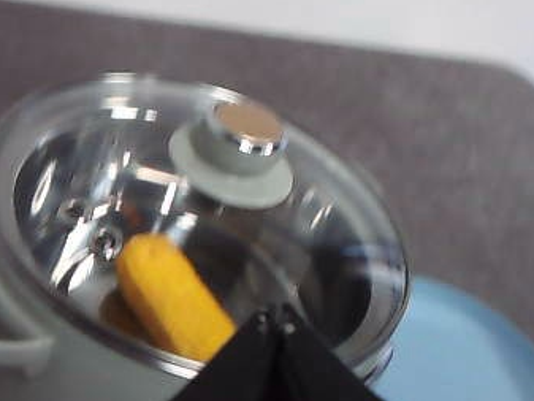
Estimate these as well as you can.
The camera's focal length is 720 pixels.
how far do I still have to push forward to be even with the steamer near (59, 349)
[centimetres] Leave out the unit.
15.0
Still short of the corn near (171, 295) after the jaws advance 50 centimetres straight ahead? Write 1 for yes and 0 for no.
0
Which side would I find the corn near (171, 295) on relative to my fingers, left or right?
left
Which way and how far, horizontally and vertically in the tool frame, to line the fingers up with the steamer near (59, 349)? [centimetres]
left by 9.2, down by 10.3
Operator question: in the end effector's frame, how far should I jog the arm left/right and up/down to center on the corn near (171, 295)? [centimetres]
left by 5.8, down by 12.8
